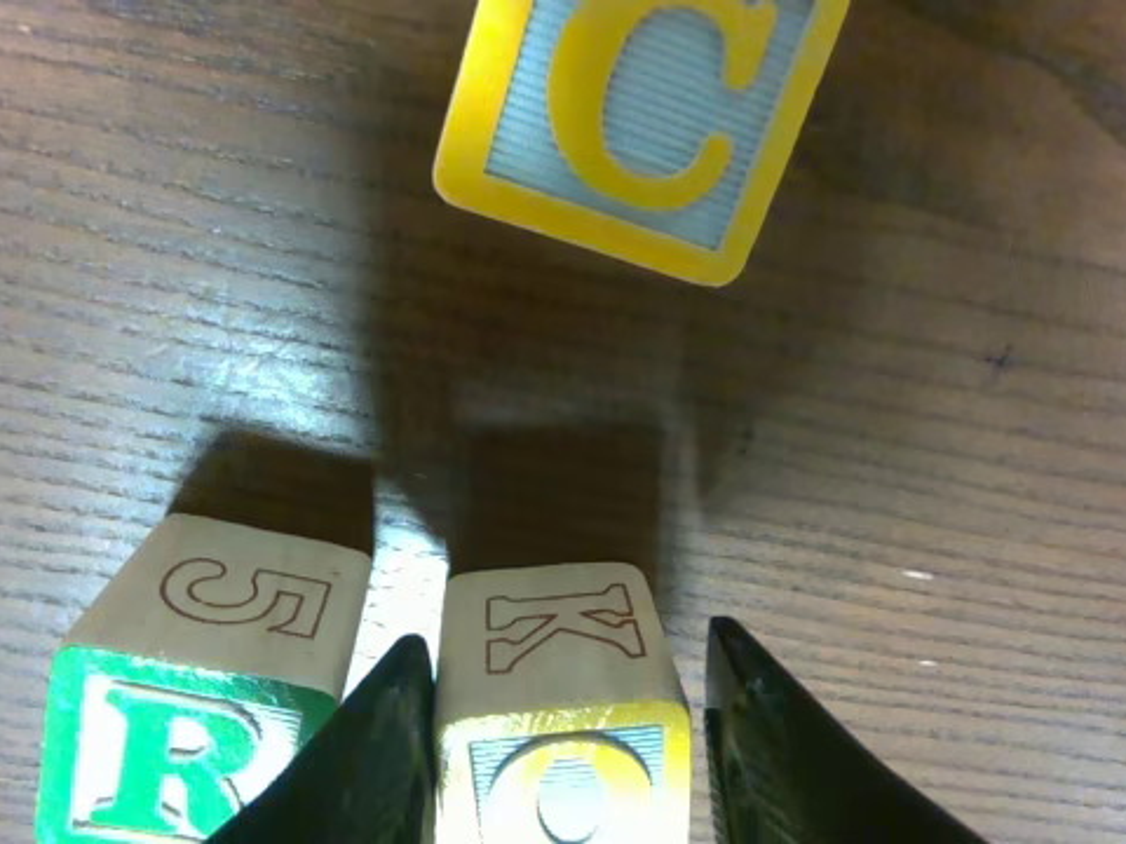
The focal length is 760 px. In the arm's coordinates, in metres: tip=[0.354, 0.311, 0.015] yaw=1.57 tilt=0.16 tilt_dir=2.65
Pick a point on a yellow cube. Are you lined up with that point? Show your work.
Yellow cube: at (629, 106)
Where the gripper would land: (549, 697)
Error right in the image ≈ 0.006 m
Error up in the image ≈ 0.067 m
Image right, in the arm's axes = (cos(yaw), sin(yaw)) = (cos(1.57), sin(1.57)) = (0.001, 1.000)
Image up, in the arm's axes = (-sin(yaw), cos(yaw)) = (-1.000, 0.001)
Move = error right × image right + error up × image up = 0.006 × (0.001, 1.000) + 0.067 × (-1.000, 0.001) = (-0.067, 0.006) m
Goal = tip + move = (0.354, 0.311) + (-0.067, 0.006) = (0.287, 0.317) m
Length of the move = √((-0.067)² + 0.006²) = 0.067 m
Lined up (within 0.02 m)? 0.067 ≥ 0.02, so no
